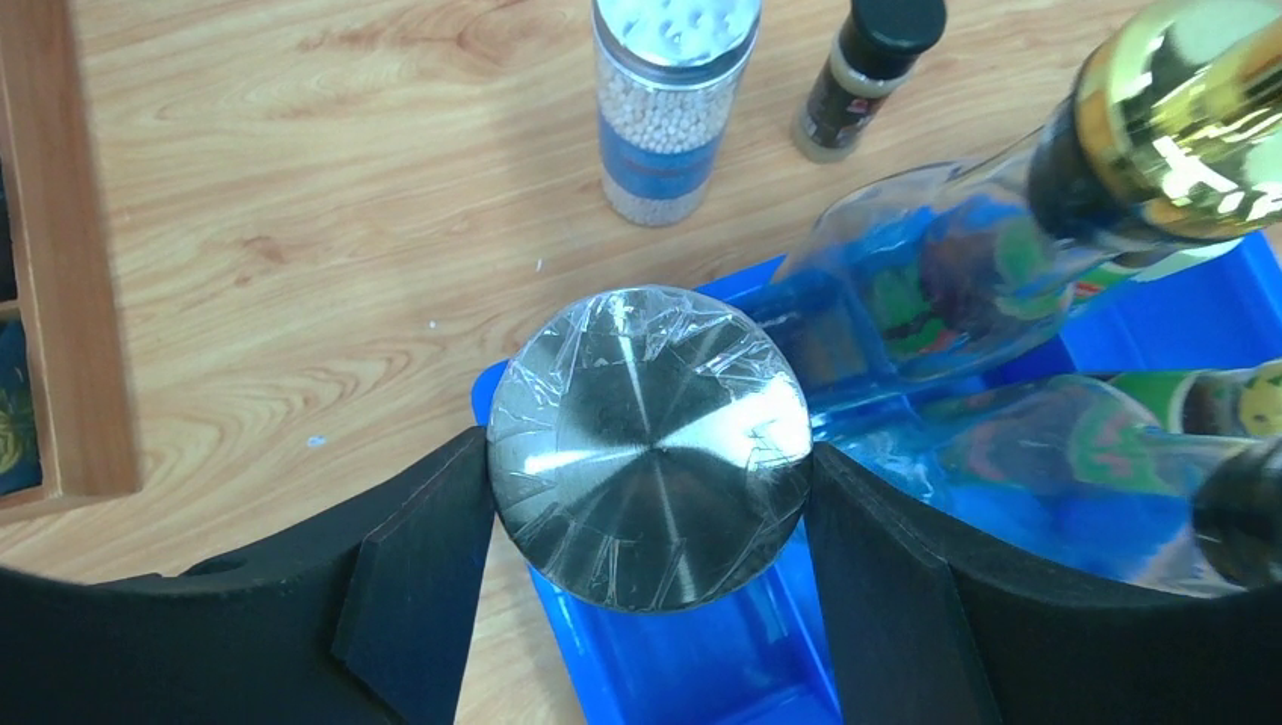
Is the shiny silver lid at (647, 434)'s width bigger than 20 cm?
No.
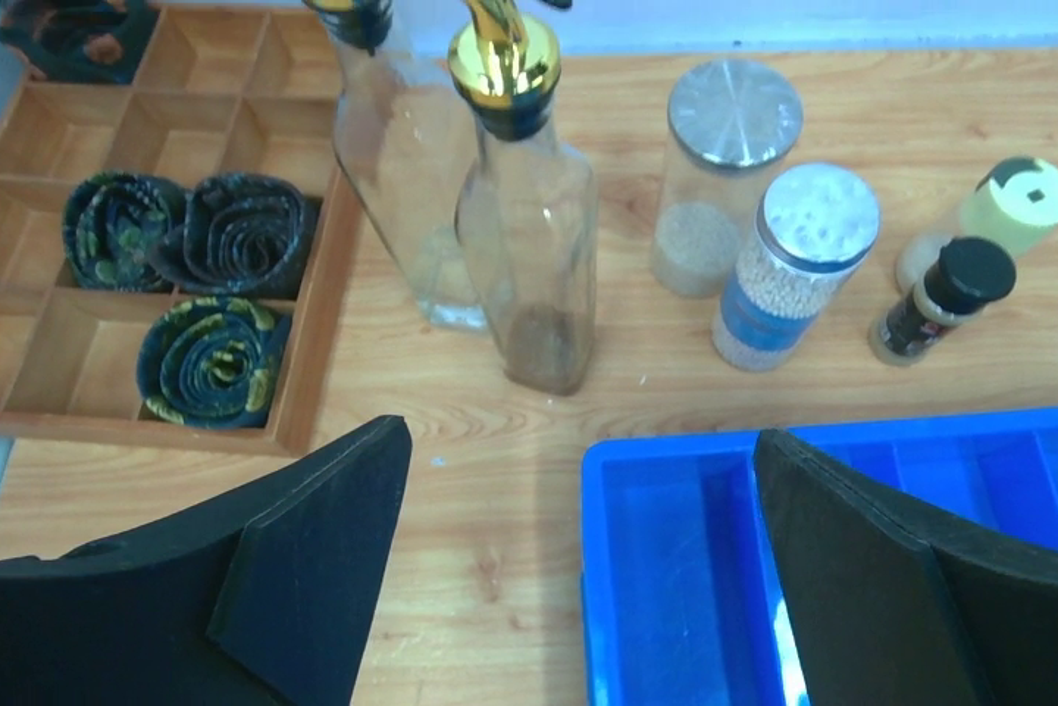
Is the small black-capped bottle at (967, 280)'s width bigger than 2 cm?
Yes.
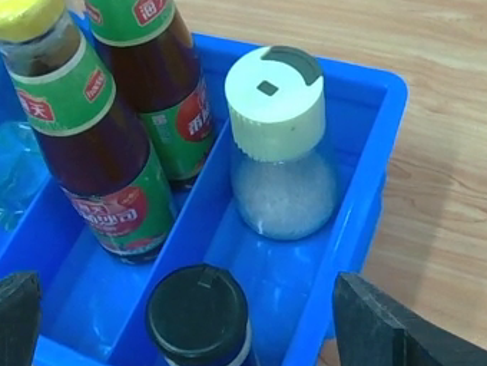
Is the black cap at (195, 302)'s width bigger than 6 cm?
No.
